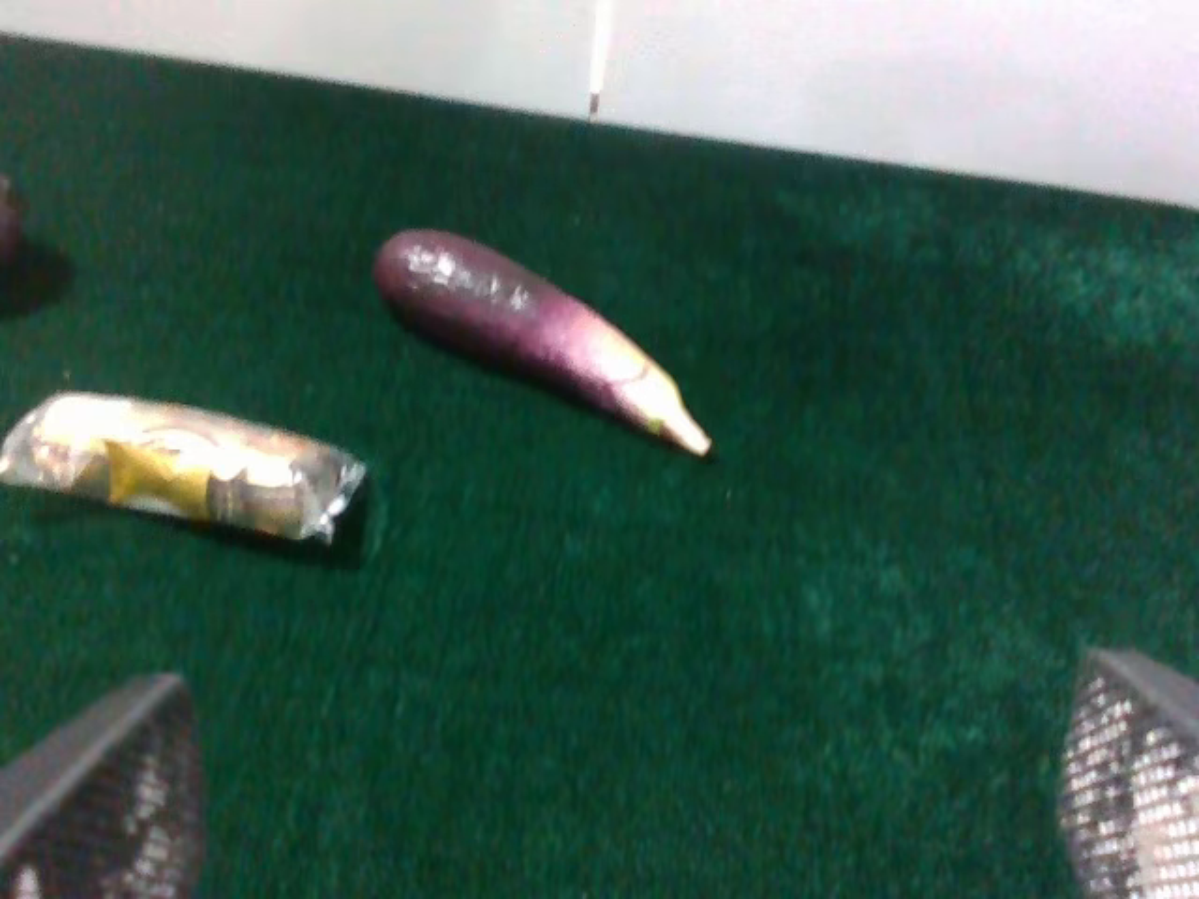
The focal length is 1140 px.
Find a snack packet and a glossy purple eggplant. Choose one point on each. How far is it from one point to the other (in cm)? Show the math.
Snack packet: at (190, 463), depth ≈ 42.6 cm
Glossy purple eggplant: at (452, 289), depth ≈ 49.9 cm
Difference in the image plane ≈ 11.5 cm
Depth difference = 49.9 - 42.6 = 7.3 cm
Distance = √(difference in the image plane² + depth difference²) = √(11.5² + 7.3²) = 13.6 cm
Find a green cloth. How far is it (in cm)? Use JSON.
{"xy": [596, 663], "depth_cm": 42.5}
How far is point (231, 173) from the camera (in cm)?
59.3
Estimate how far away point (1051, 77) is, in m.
0.637
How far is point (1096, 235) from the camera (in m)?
0.642
